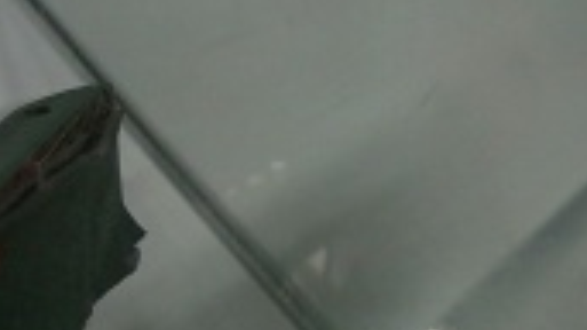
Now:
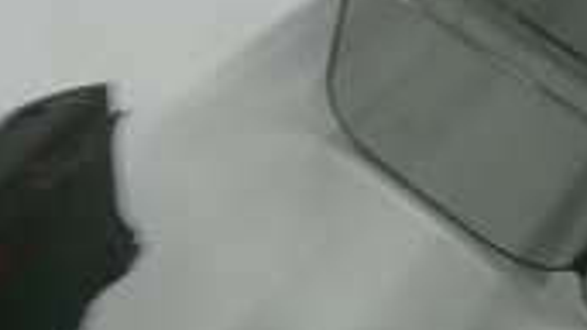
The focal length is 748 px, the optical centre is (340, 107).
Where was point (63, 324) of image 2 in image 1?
on the gripper
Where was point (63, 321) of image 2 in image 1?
on the gripper
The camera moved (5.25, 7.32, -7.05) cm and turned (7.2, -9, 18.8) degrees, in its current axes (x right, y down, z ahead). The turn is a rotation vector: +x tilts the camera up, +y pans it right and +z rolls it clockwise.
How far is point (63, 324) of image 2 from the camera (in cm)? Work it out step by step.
In image 1: it moves with the camera, so can't triangulate
Depth: about 7.4 cm
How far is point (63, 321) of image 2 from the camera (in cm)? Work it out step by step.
In image 1: it moves with the camera, so can't triangulate
Depth: about 7.4 cm
